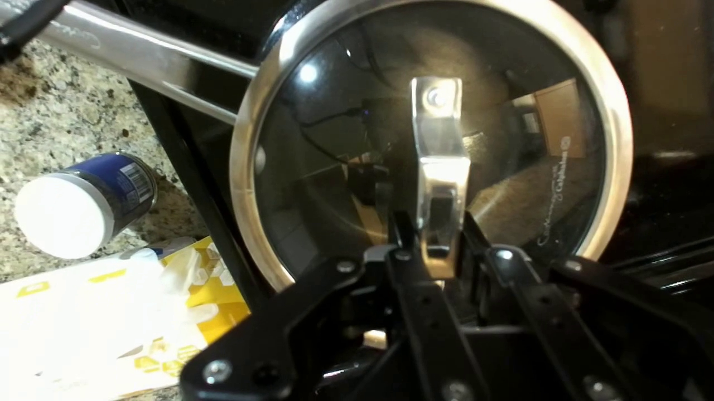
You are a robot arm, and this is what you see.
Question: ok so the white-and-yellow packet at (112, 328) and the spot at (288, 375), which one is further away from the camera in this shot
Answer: The white-and-yellow packet at (112, 328).

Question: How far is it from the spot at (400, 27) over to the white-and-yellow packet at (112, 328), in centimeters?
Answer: 35.5 centimeters.

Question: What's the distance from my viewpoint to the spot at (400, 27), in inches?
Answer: 6.7 inches.

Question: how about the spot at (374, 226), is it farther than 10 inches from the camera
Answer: No.

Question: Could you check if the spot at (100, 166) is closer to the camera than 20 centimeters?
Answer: No.

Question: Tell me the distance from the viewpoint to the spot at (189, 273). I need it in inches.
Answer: 13.6 inches.

